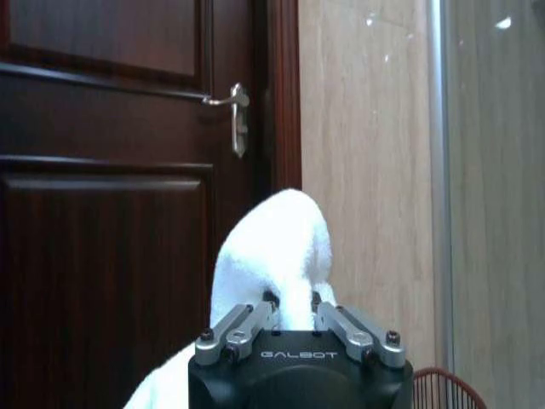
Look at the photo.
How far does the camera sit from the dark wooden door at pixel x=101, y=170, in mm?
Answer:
617 millimetres
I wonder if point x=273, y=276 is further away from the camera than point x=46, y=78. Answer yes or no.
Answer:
no
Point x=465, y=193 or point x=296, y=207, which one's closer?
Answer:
point x=296, y=207
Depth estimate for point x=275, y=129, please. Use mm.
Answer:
671 millimetres
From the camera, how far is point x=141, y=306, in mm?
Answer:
646 millimetres
